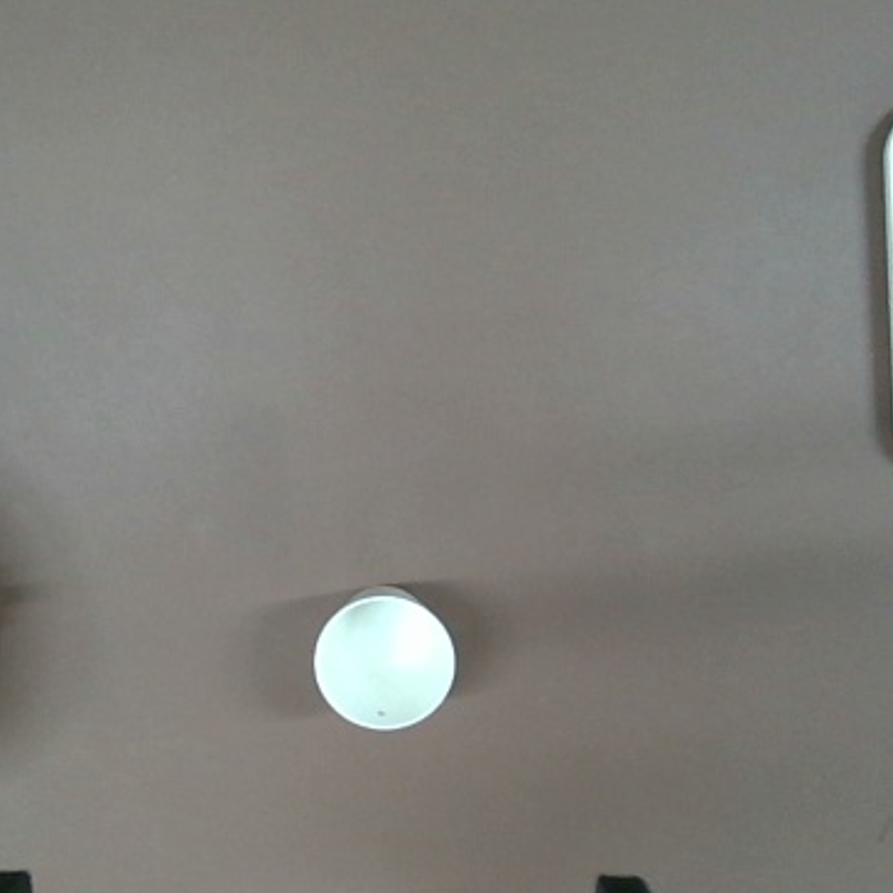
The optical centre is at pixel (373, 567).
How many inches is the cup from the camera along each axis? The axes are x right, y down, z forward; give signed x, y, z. (0.2, 1.9, 21.0)
